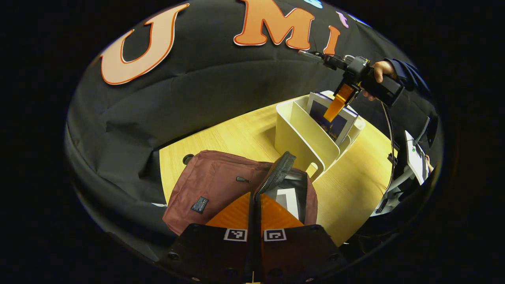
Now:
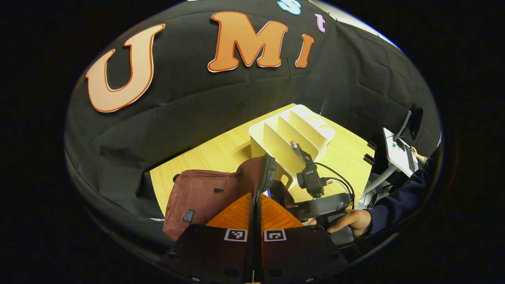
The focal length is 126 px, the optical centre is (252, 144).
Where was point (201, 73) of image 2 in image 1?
[225, 45]
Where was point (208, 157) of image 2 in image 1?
[225, 138]
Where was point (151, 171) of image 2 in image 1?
[161, 150]
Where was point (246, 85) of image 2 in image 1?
[273, 64]
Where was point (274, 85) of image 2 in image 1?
[302, 69]
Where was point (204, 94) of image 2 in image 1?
[227, 68]
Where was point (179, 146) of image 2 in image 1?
[194, 125]
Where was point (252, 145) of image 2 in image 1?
[278, 127]
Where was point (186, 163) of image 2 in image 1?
[200, 142]
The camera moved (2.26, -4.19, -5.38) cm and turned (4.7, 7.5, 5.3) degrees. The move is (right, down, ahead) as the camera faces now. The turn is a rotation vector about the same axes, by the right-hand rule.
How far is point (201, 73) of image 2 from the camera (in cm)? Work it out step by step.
Match in image 1: (225, 45)
Lens distortion: too large to triangulate
Depth ≈ 32.1 cm
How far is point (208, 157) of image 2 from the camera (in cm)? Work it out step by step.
Match in image 1: (225, 138)
Lens distortion: small
Corrected for the turn = (225, 138) rotated by (-4.7, -7.5, -5.3) degrees = (207, 152)
Parallax in y = 152 − 157 = -5 px, too small to triangulate
Depth ≈ 56.5 cm
